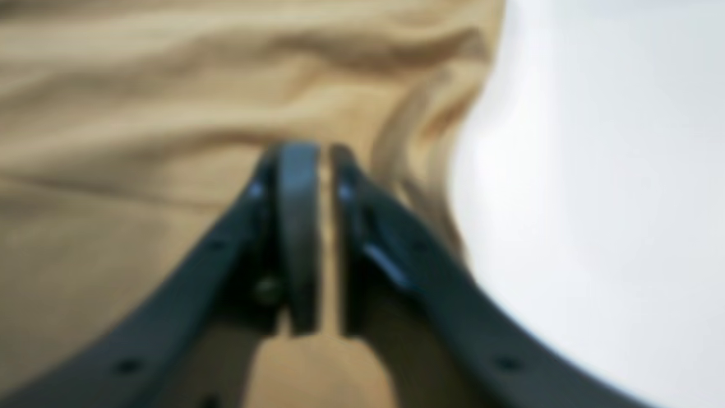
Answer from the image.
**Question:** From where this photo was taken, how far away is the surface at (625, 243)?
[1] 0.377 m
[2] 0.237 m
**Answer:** 2

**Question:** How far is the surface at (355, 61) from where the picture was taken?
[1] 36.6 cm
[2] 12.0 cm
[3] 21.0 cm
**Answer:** 3

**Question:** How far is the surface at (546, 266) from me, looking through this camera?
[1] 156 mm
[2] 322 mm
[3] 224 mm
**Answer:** 3

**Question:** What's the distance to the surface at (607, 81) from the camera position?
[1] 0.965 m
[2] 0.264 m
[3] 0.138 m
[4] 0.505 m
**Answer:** 2

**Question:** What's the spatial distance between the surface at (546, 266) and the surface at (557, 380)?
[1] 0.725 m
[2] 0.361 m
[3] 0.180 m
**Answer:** 3

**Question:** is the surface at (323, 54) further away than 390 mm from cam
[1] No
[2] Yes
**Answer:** 1

